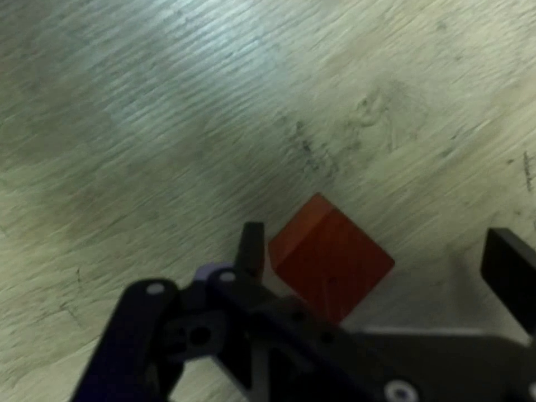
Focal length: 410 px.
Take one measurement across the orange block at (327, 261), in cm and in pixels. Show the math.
Actual size ~ 5.0 cm
Edges: (287, 223), (364, 296)
Size in pixels = sqrt((364 - 287)**2 + (296 - 223)**2) = 106 px
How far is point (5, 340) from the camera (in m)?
0.201
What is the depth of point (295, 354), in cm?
8.5
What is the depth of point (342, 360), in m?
0.080
